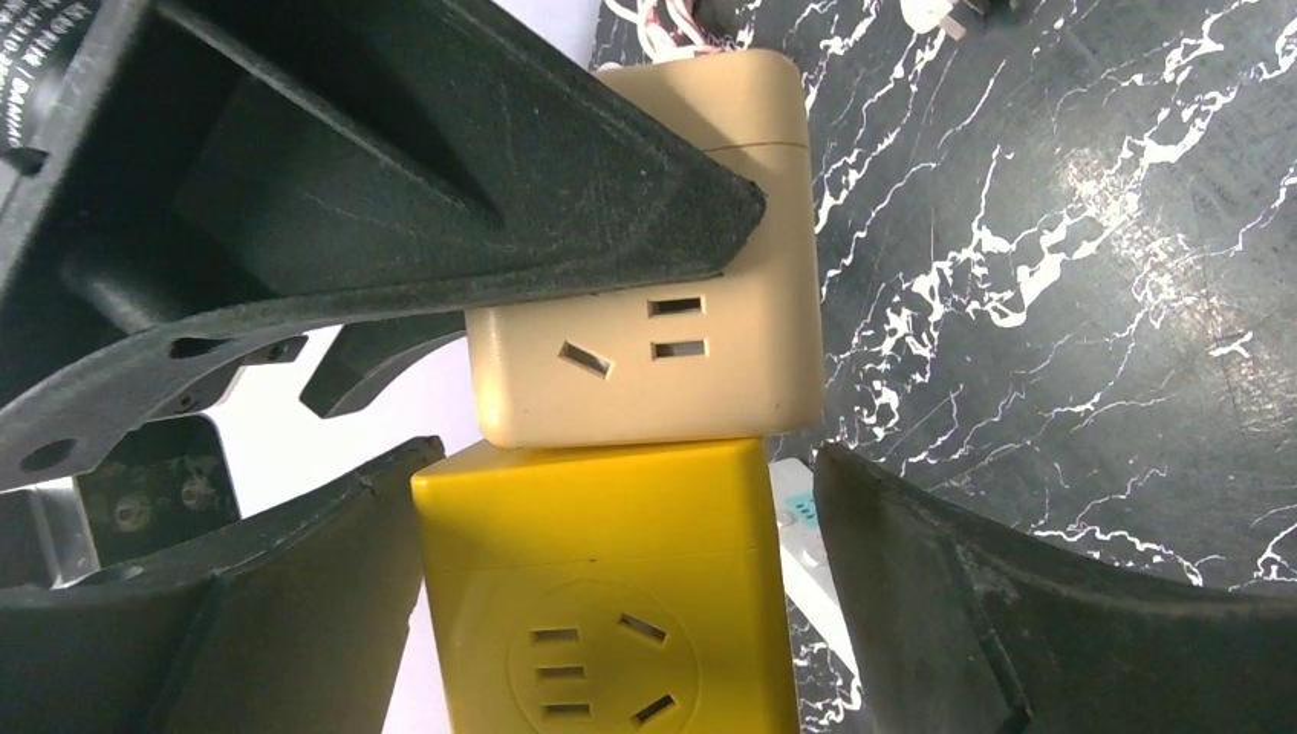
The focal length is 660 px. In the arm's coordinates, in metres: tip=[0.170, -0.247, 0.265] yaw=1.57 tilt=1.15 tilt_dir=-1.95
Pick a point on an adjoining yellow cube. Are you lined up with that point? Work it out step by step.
Adjoining yellow cube: pixel (604, 612)
Going straight down, the gripper lands at: (1247, 272)
Offset right in the image ≈ 0.044 m, ignoring height (the point only appears left of the landing spot because of the viewpoint)
Offset up in the image ≈ 0.007 m, ignoring height (the point only appears below the landing spot because of the viewpoint)
Image right, in the arm's axes = (cos(yaw), sin(yaw)) = (cos(1.57), sin(1.57)) = (0.001, 1.000)
Image up, in the arm's axes = (-sin(yaw), cos(yaw)) = (-1.000, 0.001)
Move = offset right × image right + offset up × image up = 0.044 × (0.001, 1.000) + 0.007 × (-1.000, 0.001) = (-0.007, 0.044) m
New position = tip + move = (0.170, -0.247) + (-0.007, 0.044) = (0.163, -0.203) m
Distance to move = √((-0.007)² + 0.044²) = 0.045 m
Lined up (within 0.02 m)? 0.045 ≥ 0.02, so no
